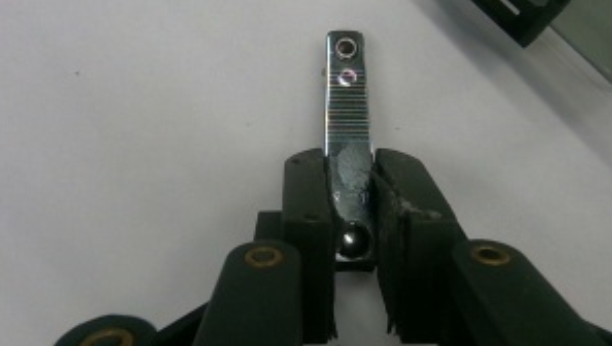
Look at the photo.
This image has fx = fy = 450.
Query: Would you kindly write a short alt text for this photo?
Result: A dark robotic gripper holds a shiny metal nail clipper above a pale surface.
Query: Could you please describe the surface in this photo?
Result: It is a plain, smooth, whitish-grey surface.
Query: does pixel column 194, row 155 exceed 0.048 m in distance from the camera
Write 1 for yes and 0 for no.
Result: 1
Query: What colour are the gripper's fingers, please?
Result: Black or very dark grey
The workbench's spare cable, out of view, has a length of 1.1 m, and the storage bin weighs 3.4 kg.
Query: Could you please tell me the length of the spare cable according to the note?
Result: The spare cable is 1.1 m long.
